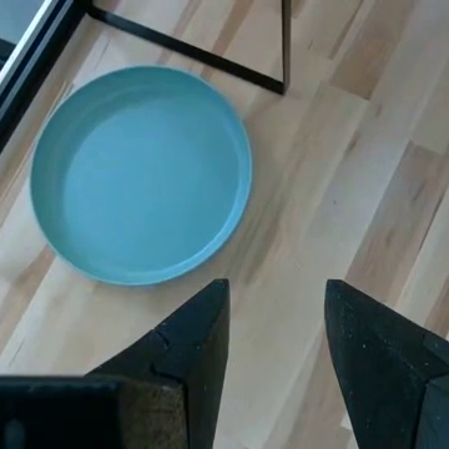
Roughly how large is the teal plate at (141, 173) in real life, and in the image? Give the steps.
Actual size ≈ 18.6 cm
Opposite edges: (40, 226), (242, 125)
Apparent size = √((242 - 40)² + (226 - 125)²) = 226 px
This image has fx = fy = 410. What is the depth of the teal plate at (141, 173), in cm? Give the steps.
Depth = focal length · actual size / apparent size = 410 · 18.6 / 226 = 33.7 cm
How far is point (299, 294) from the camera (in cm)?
32.3
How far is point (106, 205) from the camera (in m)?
0.345
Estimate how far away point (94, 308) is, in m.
0.333
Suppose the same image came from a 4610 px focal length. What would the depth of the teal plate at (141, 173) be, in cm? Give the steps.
Depth = focal length · actual size / apparent size = 4610 · 18.6 / 226 = 379.4 cm
